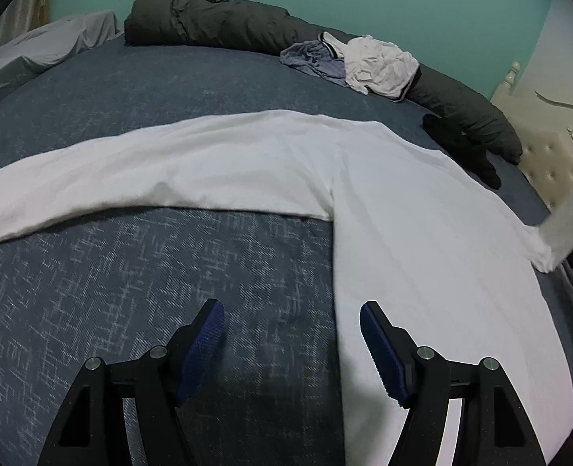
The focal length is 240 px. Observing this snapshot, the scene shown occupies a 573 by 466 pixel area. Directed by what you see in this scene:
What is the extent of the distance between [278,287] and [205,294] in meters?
0.050

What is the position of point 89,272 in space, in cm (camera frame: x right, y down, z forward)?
(-13.5, 2.6, 12.7)

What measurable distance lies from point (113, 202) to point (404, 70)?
0.896 m

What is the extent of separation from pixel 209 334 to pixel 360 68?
0.778 meters

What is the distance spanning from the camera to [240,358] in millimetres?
130

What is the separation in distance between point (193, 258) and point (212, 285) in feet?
0.082

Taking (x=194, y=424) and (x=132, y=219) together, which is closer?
(x=194, y=424)

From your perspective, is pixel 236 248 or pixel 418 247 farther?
pixel 418 247

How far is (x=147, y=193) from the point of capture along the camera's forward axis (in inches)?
6.38

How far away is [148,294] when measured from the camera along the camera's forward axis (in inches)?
5.31

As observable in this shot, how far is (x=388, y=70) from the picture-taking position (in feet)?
2.079

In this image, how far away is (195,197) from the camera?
181 mm

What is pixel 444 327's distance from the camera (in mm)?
175

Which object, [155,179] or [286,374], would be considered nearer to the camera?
[286,374]

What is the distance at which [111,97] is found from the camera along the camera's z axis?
0.272 metres

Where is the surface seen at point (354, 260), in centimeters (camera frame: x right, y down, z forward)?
(5.6, 2.2, 19.7)

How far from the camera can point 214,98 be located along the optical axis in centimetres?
32.6

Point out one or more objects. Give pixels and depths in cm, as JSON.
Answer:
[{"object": "dark blue bedspread", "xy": [132, 284], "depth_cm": 13.5}, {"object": "white long-sleeved shirt", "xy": [409, 213], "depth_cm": 26.3}]
